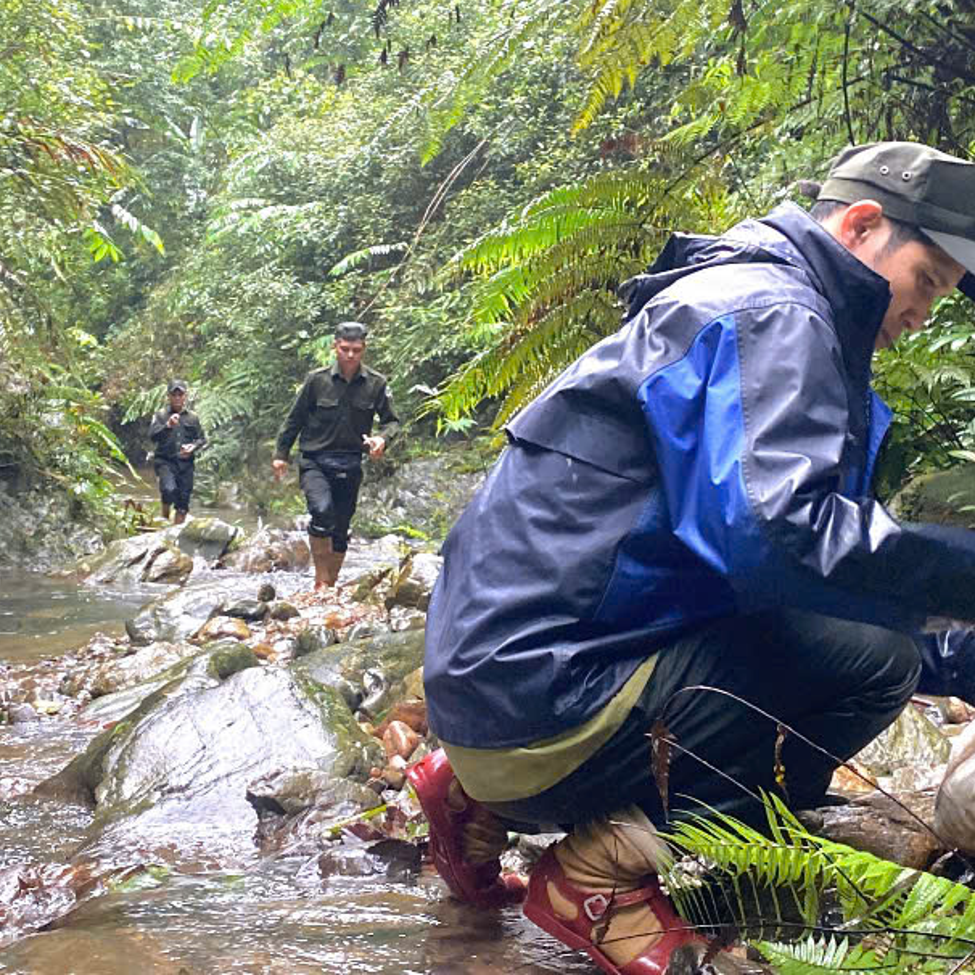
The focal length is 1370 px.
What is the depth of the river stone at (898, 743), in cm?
327.5
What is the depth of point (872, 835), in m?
2.615
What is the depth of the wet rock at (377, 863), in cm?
321.7
